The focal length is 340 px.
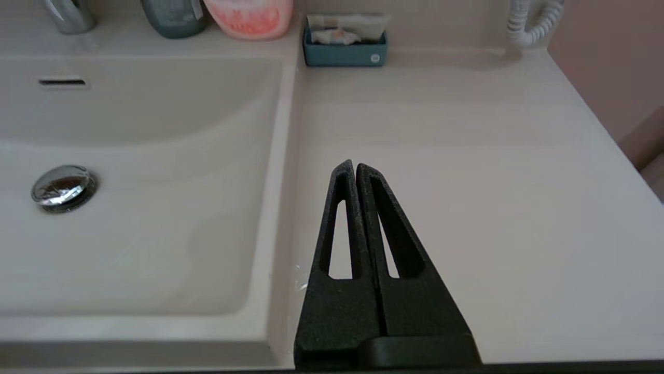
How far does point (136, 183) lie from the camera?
43.1 cm

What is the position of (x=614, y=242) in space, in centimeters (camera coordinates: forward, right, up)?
(31.7, 27.1, -5.3)

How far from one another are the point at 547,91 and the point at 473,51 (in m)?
0.123

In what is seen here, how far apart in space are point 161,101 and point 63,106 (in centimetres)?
13.6

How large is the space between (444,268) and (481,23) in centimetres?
37.9

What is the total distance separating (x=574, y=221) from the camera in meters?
0.332

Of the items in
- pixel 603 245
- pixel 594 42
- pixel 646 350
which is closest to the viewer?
pixel 646 350

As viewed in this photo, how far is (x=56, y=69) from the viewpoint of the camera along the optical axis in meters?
0.417

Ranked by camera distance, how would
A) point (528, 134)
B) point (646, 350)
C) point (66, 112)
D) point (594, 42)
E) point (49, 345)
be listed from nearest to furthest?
point (49, 345) → point (646, 350) → point (528, 134) → point (66, 112) → point (594, 42)

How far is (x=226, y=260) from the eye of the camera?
34.0cm

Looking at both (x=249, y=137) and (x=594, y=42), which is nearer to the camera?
(x=249, y=137)

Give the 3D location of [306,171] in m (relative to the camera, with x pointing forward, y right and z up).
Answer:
(0.375, -0.030, 0.018)

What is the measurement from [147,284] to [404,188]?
28.6 cm

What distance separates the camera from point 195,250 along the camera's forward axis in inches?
14.02

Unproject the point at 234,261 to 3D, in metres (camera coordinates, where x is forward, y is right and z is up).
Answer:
(0.337, -0.099, -0.074)

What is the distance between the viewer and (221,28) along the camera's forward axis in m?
0.437

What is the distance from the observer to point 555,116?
16.73 inches

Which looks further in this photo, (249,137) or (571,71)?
(571,71)

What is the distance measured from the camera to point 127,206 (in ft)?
1.344

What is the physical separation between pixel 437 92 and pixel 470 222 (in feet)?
0.666

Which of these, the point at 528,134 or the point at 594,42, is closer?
the point at 528,134

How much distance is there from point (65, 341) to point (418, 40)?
52.7 cm

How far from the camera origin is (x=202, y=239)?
363mm
